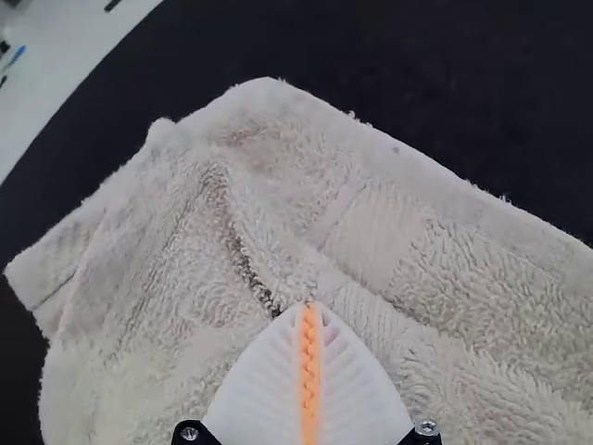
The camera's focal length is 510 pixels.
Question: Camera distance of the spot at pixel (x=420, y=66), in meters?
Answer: 0.174 m.

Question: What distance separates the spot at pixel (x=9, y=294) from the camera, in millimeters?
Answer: 256 mm.

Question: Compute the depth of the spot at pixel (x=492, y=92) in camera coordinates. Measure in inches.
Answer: 6.0 in.

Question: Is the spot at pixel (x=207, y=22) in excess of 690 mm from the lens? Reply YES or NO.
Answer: NO.

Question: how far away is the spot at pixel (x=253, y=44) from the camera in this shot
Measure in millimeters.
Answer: 246 mm.

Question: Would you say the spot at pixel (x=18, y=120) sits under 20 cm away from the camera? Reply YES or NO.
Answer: NO.

